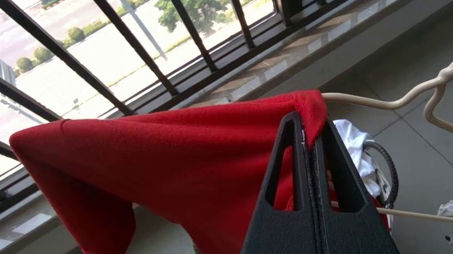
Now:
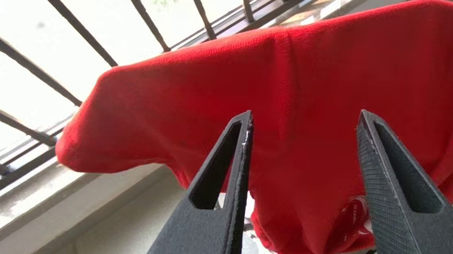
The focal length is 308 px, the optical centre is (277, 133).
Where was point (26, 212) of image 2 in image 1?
[22, 237]
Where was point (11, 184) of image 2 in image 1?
[8, 209]
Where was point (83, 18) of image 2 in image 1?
[75, 49]
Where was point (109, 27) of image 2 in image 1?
[103, 57]
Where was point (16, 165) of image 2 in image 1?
[13, 191]
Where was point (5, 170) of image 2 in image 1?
[3, 196]
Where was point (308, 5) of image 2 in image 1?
[313, 29]
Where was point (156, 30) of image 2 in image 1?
[150, 60]
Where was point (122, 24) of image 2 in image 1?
[116, 54]
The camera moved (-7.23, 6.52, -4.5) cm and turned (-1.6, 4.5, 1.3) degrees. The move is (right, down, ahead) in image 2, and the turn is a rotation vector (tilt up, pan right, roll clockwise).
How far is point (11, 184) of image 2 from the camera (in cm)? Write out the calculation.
In image 1: (8, 209)
Lens distortion: small
With the camera's turn undone = (8, 209) rotated by (1.6, -4.5, -1.3) degrees = (-34, 212)
Parallax in x = -34 - 11 = -45 px
Pixels from centre = -34 - 277 = -311 px
Depth = (focal length × move right - pixels from centre × move ahead) / parallax = (308 × (-7.23) - (-311) × (-4.5)) / (-45) = (-2226.84 - 1399.5) / (-45) = -3626.34 / (-45) = 80.6 cm
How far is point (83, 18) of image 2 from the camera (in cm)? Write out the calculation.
In image 1: (75, 49)
Lens distortion: small
With the camera's turn undone = (75, 49) rotated by (1.6, -4.5, -1.3) degrees = (34, 40)
Parallax in x = 34 - 83 = -49 px
Pixels from centre = 34 - 277 = -243 px
Depth = (focal length × move right - pixels from centre × move ahead) / parallax = (308 × (-7.23) - (-243) × (-4.5)) / (-49) = (-2226.84 - 1093.5) / (-49) = -3320.34 / (-49) = 67.8 cm
